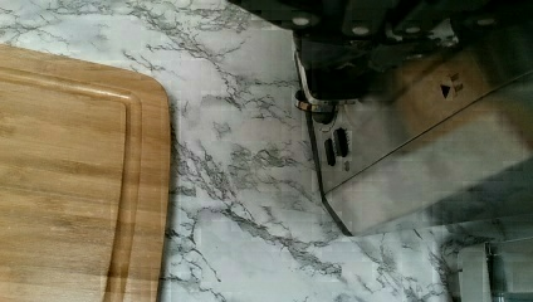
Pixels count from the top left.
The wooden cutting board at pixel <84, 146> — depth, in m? 0.223
